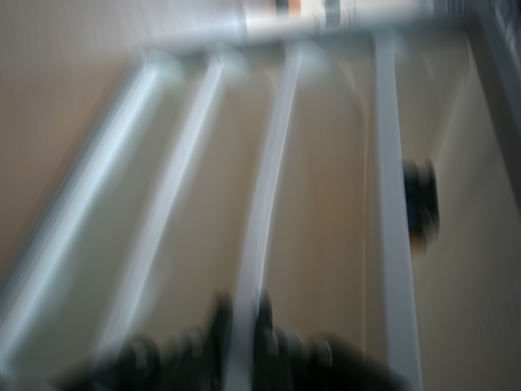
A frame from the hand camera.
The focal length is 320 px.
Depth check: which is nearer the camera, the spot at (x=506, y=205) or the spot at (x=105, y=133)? spot at (x=506, y=205)
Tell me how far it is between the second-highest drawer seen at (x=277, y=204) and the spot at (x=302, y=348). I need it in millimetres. 87
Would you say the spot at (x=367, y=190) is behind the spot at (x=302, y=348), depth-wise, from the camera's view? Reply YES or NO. YES
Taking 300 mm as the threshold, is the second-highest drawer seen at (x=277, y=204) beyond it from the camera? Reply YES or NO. NO
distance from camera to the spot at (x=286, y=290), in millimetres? 215
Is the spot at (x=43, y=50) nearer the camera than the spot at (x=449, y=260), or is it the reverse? spot at (x=43, y=50)
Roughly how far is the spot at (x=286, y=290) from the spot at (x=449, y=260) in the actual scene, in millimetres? 152
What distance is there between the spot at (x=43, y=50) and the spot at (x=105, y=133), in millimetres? 64
